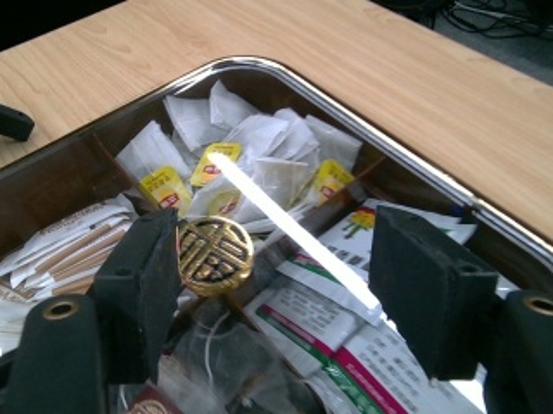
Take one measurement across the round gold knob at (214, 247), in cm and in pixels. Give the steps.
Real span ≈ 3.3 cm
Opposite edges: (213, 215), (217, 293)
Span in the image = √((217 - 213)² + (293 - 215)²) = 78 px
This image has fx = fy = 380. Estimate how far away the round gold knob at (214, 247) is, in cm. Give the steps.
Distance = focal length · real span / span in the image = 380 · 3.3 / 78 = 16.1 cm
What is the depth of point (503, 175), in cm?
27.3
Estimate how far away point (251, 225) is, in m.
0.197
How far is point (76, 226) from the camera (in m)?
0.212
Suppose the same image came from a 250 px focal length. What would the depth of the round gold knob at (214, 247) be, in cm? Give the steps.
Distance = focal length · real span / span in the image = 250 · 3.3 / 78 = 10.6 cm
